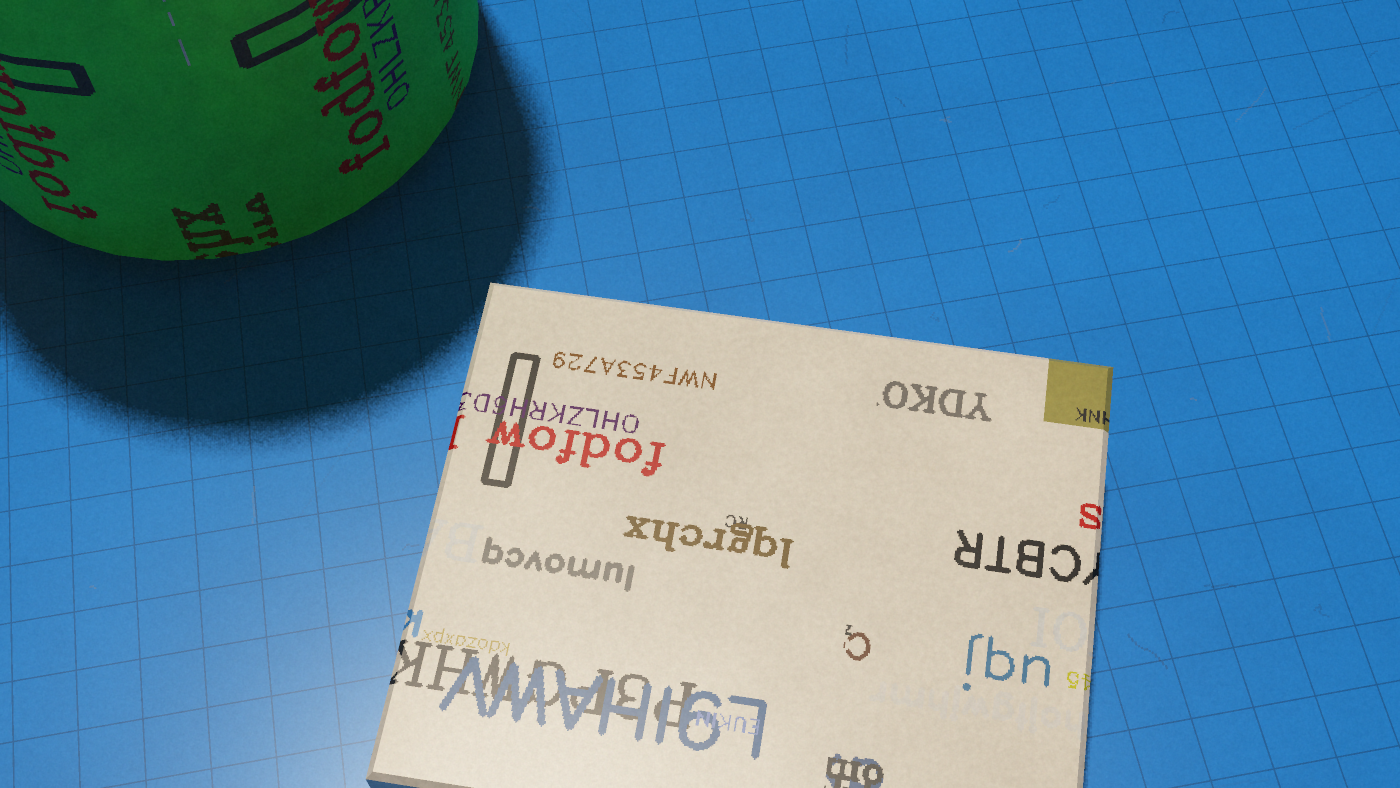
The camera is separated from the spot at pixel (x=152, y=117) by 25.4 centimetres.
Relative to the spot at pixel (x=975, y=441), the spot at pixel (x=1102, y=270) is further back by 4.3 centimetres.
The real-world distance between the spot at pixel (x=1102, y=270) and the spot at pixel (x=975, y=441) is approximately 5.5 centimetres.
